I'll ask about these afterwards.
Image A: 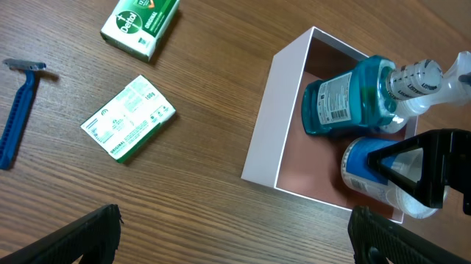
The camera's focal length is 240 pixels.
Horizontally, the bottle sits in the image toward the right.
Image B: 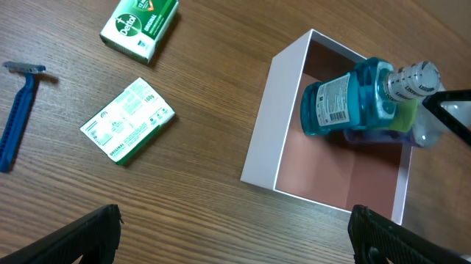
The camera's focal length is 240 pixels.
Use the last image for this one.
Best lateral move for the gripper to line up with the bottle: right.
